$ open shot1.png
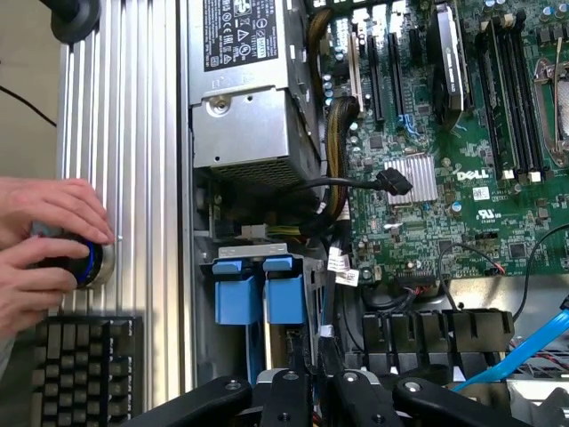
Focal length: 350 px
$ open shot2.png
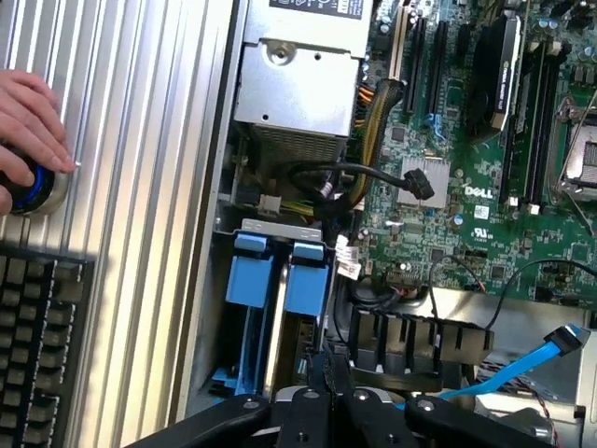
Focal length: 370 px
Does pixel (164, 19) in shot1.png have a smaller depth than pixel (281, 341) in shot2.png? nope
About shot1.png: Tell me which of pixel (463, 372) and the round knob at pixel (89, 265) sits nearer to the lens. pixel (463, 372)
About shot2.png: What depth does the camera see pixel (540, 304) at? 35.2 cm
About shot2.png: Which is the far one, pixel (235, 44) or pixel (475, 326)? pixel (475, 326)
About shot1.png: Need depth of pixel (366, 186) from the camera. 25.8 cm
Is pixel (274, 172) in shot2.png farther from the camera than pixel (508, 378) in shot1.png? yep
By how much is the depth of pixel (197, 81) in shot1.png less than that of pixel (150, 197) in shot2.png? 13.9 cm
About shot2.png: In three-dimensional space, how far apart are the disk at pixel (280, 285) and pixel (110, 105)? 28.7 cm
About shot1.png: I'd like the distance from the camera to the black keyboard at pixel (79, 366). 37.3 cm
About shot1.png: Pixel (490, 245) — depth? 31.1 cm
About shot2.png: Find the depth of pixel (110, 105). 36.9 cm
